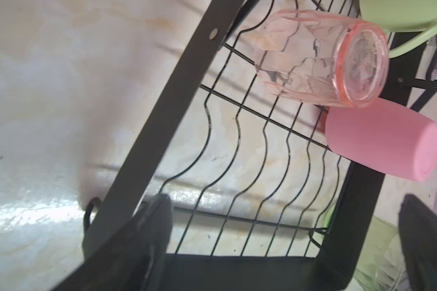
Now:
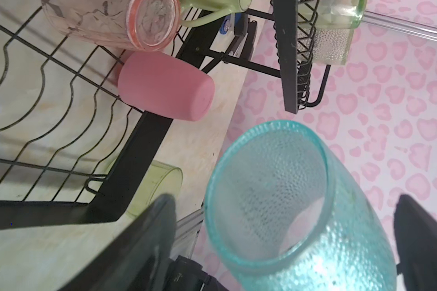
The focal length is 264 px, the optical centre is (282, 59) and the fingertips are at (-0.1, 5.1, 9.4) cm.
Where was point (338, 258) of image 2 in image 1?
out of view
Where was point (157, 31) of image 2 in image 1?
[365, 77]
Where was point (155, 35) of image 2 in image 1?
[363, 83]
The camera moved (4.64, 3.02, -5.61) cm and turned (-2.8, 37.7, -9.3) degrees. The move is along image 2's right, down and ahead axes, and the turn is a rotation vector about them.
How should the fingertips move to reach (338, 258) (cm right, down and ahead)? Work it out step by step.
Same point in image 1: out of view, so can't triangulate
Depth by eye ≈ 10.3 cm
Right of the camera ≈ 2.2 cm
Down from the camera ≈ 7.3 cm
From the fingertips = (right, down, depth) - fingertips = (2.2, 7.3, 10.3) - (-0.1, 5.1, 9.4) = (2.3, 2.2, 0.9) cm
Between the fingers? no
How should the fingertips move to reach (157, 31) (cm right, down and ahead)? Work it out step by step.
Same point in image 1: (365, 77)
Lens distortion: small, but non-square pixels can throw off triangulation
Depth by eye ≈ 26.0 cm
Right of the camera ≈ -12.3 cm
Down from the camera ≈ -2.6 cm
From the fingertips = (right, down, depth) - fingertips = (-12.3, -2.6, 26.0) - (-0.1, 5.1, 9.4) = (-12.2, -7.7, 16.6) cm
Between the fingers? no
